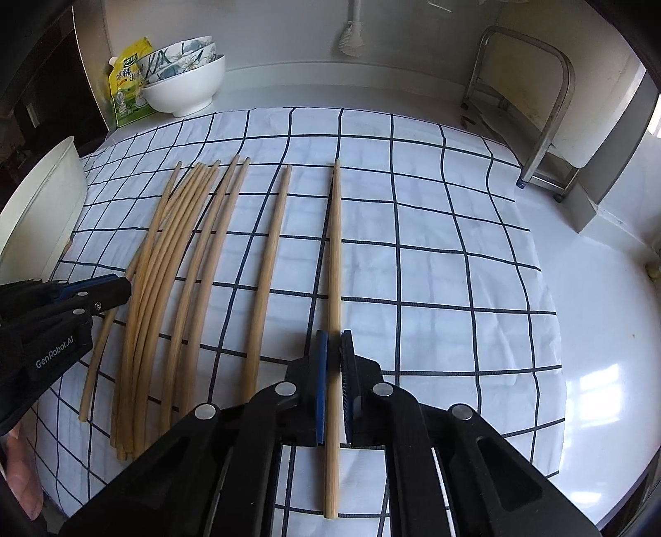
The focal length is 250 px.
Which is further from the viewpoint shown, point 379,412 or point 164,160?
point 164,160

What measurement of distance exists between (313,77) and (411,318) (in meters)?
0.392

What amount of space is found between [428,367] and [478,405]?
0.038m

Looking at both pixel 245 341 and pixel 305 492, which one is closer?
pixel 305 492

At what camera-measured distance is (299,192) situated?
0.179 metres

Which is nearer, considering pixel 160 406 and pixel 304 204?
pixel 160 406

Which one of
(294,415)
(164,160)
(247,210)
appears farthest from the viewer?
(164,160)

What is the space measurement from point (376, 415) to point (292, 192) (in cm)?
16.0

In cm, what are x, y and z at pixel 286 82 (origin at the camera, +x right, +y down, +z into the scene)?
(-7.3, -32.4, 31.5)

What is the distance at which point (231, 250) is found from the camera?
0.504ft

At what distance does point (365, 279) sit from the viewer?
14.5 cm

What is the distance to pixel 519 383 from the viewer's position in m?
0.112

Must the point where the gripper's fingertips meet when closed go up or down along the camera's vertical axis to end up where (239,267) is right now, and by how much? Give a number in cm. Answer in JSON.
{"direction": "up", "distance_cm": 4.5}

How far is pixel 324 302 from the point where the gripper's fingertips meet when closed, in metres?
0.028

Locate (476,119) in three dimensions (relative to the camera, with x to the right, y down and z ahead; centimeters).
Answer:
(21.6, -24.2, 27.6)

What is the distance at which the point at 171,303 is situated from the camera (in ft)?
0.439

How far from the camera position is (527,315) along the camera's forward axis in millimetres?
132

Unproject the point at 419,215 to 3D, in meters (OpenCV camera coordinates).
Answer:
(0.063, -0.047, 0.170)

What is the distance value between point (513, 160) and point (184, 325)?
0.971ft

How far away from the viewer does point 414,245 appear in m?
0.157

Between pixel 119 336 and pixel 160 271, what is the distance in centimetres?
5.5

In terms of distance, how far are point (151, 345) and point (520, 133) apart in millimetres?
457

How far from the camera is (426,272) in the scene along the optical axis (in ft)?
0.483

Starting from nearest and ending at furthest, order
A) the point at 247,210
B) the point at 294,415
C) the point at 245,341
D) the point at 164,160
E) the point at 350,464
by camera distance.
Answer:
the point at 294,415
the point at 350,464
the point at 245,341
the point at 247,210
the point at 164,160

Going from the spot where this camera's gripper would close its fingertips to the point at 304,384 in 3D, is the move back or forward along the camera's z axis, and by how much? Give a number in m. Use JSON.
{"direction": "back", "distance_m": 0.047}

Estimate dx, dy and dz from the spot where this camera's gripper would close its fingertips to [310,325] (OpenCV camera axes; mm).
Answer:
(-12, -14, 3)

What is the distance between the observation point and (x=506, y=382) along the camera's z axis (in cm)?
11.3
